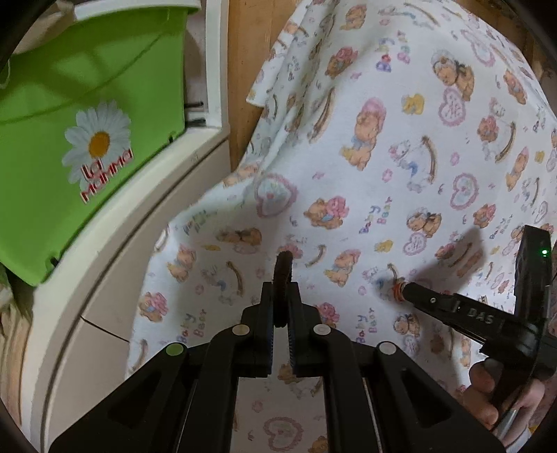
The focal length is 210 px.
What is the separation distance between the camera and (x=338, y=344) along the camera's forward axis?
0.228 feet

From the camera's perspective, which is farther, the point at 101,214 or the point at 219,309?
the point at 101,214

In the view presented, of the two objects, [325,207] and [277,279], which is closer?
[277,279]

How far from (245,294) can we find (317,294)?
0.07 m

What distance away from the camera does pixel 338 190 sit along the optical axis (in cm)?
14.1

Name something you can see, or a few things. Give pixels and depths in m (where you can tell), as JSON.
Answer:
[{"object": "green plastic bin", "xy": [70, 139]}, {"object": "white cabinet", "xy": [104, 279], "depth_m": 0.207}, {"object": "white cloth", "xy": [383, 157], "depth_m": 0.127}, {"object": "thin dark ring", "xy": [281, 279]}]

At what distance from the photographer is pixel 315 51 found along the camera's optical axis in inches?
7.73

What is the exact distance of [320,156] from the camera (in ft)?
0.40

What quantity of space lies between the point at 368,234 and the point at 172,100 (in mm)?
355

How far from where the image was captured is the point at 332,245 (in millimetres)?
183

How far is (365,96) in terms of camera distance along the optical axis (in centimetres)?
10.0

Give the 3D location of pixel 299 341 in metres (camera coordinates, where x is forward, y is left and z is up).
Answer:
(0.076, -0.009, -0.043)

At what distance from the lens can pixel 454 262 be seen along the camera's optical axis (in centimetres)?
17.8

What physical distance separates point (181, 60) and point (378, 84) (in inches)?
12.91

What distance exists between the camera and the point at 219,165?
430 millimetres

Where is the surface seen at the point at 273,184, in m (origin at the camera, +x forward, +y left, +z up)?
(0.135, 0.002, 0.031)

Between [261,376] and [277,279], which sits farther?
[277,279]

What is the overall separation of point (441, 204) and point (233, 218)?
0.577 feet
